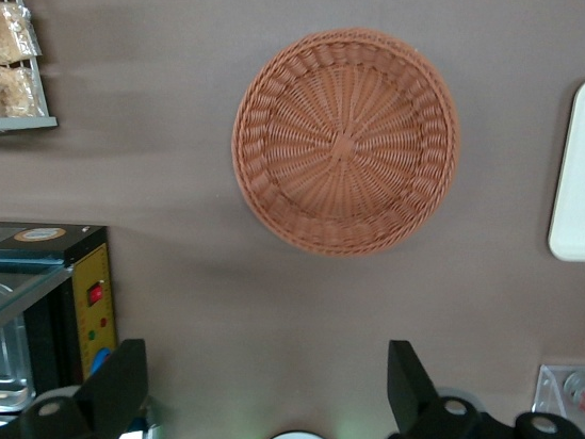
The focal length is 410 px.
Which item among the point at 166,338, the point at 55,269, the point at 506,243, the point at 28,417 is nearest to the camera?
the point at 28,417

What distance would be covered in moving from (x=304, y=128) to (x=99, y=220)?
1.107 feet

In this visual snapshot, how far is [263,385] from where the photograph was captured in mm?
694

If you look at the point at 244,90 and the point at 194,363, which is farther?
the point at 194,363

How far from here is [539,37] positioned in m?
0.539

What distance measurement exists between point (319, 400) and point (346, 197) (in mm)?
354

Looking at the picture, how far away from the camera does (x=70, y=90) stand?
579 mm

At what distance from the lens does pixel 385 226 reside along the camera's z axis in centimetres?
57.7

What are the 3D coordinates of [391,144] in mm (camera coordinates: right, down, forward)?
(138, -104, 569)

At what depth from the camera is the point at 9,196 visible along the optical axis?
623 mm

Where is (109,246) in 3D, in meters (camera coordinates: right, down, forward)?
(-0.281, 0.042, 0.638)

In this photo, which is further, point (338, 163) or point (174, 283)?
point (174, 283)

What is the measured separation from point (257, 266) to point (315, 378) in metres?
0.218

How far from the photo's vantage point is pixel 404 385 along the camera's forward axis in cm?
12.3

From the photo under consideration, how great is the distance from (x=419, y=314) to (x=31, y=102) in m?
0.636

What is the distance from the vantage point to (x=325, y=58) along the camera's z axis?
1.727ft

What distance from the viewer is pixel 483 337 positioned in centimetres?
65.8

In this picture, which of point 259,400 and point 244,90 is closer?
point 244,90

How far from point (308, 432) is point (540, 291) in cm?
44.6

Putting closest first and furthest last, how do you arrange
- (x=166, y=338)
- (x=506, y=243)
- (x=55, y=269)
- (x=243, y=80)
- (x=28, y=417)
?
(x=28, y=417)
(x=55, y=269)
(x=243, y=80)
(x=506, y=243)
(x=166, y=338)

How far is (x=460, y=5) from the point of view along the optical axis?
1.747ft

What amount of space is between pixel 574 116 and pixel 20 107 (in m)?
0.753

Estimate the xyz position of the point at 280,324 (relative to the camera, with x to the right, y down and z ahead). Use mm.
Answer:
(-18, 168, 664)
